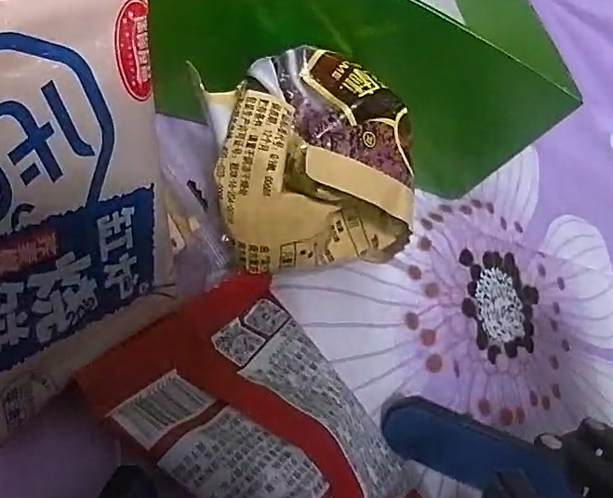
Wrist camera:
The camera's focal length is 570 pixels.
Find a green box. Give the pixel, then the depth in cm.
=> column 326, row 16, 14.8 cm
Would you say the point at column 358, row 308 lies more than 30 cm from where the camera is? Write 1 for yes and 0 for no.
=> 0
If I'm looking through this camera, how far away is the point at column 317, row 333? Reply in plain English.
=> Around 16.1 cm.
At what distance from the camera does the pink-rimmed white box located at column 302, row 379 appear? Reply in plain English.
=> I don't see a pink-rimmed white box.
